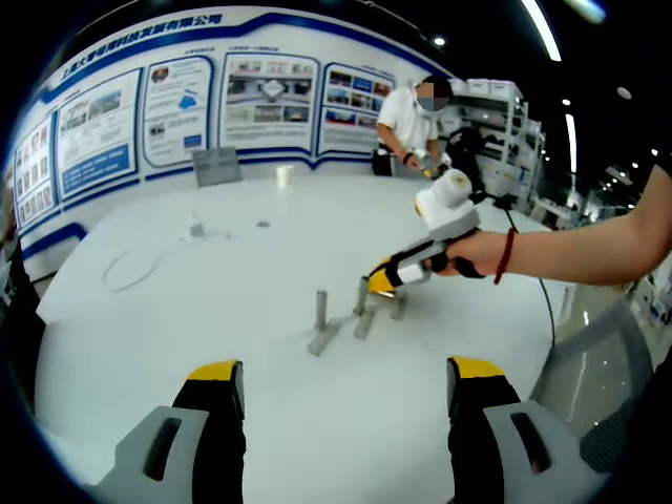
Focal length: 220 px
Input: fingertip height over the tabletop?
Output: roughly 106 mm
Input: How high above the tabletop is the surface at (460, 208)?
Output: roughly 161 mm
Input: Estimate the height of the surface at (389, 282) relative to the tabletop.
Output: roughly 43 mm
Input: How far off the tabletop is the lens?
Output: roughly 214 mm
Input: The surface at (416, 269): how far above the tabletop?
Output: roughly 78 mm
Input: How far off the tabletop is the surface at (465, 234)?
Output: roughly 131 mm
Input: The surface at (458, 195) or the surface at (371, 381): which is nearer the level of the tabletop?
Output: the surface at (371, 381)
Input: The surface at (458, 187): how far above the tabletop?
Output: roughly 184 mm
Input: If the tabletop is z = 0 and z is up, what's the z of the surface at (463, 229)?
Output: roughly 138 mm
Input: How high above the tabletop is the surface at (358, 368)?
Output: roughly 0 mm
